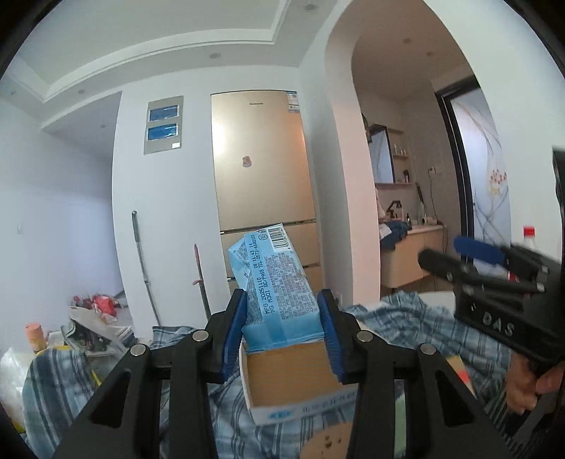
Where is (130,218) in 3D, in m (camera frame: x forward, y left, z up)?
(1.395, 1.196, 0.158)

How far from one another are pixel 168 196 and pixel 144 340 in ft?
4.242

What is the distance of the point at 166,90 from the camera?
53.82 inches

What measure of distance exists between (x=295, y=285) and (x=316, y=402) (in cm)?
21.7

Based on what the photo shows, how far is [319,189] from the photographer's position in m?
1.689

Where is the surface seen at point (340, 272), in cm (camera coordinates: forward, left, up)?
(151.9, -42.2, -25.0)

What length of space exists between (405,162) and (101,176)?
4.236 meters

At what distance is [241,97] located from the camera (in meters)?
1.049

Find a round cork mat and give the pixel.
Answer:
[328,441]

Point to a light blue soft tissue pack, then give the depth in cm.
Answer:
(279,282), 10.9 cm

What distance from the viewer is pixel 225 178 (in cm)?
106.9

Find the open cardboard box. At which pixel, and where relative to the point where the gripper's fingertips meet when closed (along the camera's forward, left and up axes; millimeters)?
(299,411), offset (81, -23, -187)

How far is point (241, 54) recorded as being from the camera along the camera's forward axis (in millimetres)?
1347

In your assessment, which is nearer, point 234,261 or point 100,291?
point 234,261

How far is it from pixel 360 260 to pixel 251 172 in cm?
87.5

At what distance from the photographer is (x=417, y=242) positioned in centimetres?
144.7

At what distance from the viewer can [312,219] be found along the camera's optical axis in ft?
3.908

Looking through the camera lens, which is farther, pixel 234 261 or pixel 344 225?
pixel 344 225

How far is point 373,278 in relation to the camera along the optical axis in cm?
140.3

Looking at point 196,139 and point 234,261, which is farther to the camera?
point 196,139
